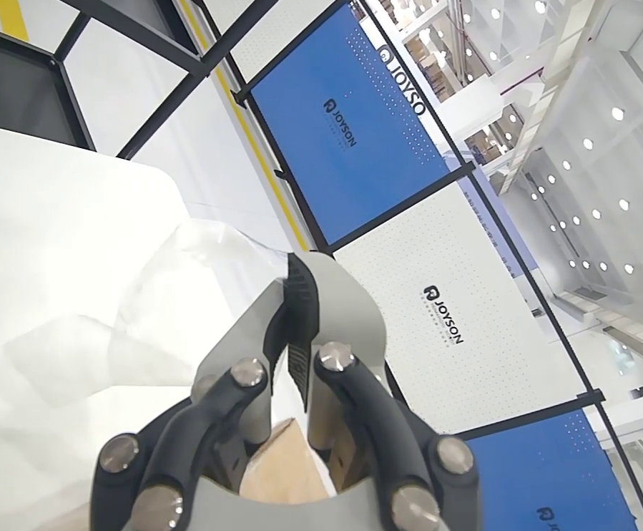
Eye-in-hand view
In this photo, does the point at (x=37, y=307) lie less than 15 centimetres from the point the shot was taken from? no
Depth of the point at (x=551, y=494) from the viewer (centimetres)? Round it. That's 196 centimetres.
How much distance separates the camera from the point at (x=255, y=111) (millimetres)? I'd say 2636 millimetres.
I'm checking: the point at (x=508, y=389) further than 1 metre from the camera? yes
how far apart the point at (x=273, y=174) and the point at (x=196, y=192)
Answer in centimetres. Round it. Looks like 92 centimetres.
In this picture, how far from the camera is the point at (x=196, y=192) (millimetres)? I'd say 1666 millimetres.
